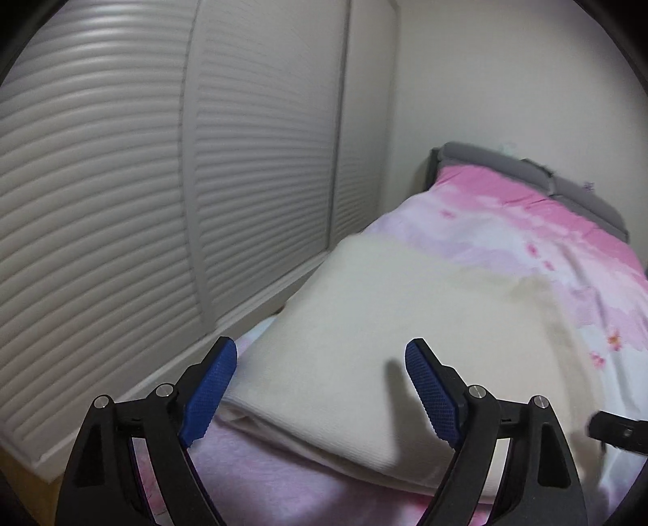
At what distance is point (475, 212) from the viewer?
0.565 metres

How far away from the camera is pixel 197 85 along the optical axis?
0.465m

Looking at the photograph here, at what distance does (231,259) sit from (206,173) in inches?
12.32

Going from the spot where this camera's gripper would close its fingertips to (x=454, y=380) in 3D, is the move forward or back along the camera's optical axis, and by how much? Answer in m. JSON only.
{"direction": "back", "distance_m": 0.052}

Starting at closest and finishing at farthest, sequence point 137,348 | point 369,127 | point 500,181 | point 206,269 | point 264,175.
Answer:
point 137,348, point 206,269, point 264,175, point 500,181, point 369,127

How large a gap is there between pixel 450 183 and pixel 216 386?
119.1 centimetres

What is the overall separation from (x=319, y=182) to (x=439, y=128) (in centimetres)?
125.1

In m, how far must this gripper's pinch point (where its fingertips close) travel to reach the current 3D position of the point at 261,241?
0.850

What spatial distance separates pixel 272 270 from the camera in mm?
1051

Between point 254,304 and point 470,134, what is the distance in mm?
1927

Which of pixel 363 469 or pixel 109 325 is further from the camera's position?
pixel 109 325

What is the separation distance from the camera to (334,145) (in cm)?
115.9

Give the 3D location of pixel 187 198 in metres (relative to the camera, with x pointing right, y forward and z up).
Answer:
(-0.362, 0.587, 0.207)

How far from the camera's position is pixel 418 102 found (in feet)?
5.088

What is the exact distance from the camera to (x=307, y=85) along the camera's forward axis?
0.822 metres

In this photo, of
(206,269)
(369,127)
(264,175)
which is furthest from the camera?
(369,127)

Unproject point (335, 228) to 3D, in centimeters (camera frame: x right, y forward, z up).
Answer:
(8.9, 144.8, 26.9)

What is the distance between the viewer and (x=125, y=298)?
1.608 ft

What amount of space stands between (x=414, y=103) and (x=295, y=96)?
4.408 ft

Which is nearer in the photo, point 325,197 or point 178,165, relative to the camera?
point 178,165

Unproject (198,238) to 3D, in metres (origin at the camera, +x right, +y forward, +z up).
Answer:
(-0.357, 0.665, 0.106)

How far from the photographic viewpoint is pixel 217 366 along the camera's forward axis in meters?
0.088

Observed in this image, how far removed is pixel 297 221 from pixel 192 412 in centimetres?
107.9

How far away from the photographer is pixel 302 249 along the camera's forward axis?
1210mm

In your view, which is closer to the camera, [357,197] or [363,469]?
[363,469]

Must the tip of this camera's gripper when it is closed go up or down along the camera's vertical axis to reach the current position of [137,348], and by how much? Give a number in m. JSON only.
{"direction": "down", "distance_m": 0.178}

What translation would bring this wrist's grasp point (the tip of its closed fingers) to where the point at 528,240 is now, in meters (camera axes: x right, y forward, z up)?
(0.461, 0.271, 0.110)
